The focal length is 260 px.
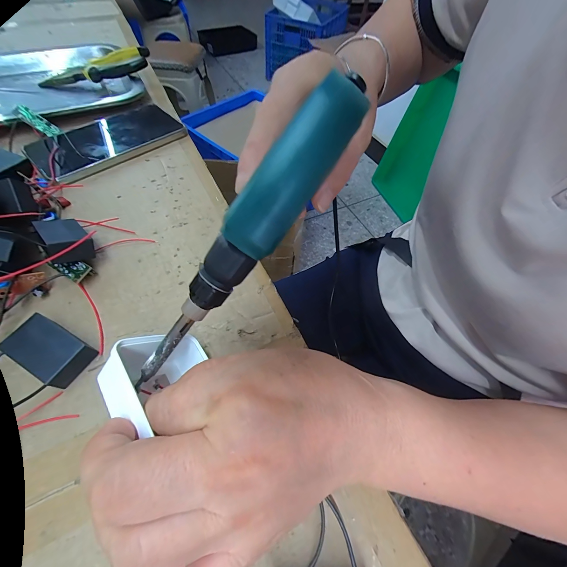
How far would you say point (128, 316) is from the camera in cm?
20.0

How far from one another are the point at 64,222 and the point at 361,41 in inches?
11.37

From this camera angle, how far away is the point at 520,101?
157mm

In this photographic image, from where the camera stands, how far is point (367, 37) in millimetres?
212

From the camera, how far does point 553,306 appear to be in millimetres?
160

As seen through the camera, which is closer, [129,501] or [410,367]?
[129,501]

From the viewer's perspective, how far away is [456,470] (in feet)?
0.41

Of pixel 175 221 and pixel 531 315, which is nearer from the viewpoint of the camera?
pixel 531 315

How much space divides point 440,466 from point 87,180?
382 millimetres

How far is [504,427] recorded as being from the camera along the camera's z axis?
0.471ft

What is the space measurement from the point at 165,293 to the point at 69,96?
0.40 meters

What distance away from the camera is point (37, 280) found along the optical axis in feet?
0.65

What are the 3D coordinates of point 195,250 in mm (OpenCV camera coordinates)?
(-80, -30, 236)

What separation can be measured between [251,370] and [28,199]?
0.867ft

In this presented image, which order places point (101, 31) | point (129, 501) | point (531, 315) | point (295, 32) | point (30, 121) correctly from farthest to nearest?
point (295, 32), point (101, 31), point (30, 121), point (531, 315), point (129, 501)

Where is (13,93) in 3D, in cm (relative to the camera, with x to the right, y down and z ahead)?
(-38.4, -27.1, 37.0)

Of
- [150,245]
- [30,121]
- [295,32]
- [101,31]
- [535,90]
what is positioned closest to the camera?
[535,90]

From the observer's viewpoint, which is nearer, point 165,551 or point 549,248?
point 165,551

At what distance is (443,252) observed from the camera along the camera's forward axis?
0.23 m

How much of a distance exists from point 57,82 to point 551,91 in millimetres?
562

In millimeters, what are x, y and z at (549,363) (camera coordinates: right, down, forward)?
(182, 55, 178)

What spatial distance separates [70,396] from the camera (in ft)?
0.55

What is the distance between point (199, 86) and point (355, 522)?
1777 mm
